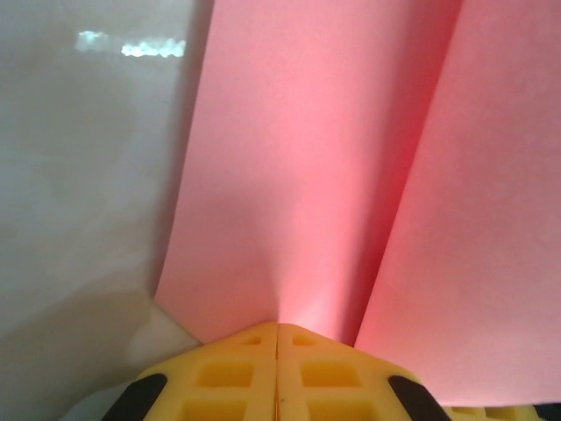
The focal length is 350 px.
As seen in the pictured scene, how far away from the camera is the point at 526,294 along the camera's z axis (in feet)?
0.287

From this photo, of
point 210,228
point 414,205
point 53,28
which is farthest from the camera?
point 414,205

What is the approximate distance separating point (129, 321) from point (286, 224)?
0.036 metres

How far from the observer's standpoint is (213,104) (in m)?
0.053

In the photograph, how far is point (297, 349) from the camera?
0.242 feet

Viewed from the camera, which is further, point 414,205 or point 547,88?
point 414,205

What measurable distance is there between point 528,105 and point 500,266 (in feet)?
0.127

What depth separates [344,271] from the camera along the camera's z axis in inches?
3.87

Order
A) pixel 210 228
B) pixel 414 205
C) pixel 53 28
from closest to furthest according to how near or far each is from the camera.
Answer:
pixel 53 28
pixel 210 228
pixel 414 205

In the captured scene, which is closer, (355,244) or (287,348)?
(287,348)

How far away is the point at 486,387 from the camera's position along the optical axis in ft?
0.333

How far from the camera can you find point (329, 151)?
0.074 meters

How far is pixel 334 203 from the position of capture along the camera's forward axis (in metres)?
0.082

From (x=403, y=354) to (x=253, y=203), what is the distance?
7.1cm

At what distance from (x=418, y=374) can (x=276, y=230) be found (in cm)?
6.9

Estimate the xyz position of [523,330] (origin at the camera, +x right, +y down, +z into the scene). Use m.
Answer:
(0.067, 0.032, 0.092)

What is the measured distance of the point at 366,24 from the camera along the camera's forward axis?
2.53 inches

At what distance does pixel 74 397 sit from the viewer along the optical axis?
0.207 ft

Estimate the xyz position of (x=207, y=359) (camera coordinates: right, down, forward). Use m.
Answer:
(-0.014, 0.030, 0.070)

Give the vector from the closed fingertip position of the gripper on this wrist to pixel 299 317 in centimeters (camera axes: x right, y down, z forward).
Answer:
(0.6, -0.5, 0.2)

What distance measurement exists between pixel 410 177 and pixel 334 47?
44mm

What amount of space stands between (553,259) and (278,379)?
7.2 cm

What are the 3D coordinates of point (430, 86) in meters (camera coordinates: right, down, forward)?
(0.038, -0.031, 0.082)

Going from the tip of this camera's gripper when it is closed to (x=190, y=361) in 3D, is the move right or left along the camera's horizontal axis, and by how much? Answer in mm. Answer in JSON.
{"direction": "left", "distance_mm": 18}

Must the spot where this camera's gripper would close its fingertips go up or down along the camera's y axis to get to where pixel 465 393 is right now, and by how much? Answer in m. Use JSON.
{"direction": "down", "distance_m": 0.020}

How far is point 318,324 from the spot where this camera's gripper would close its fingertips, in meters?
0.015
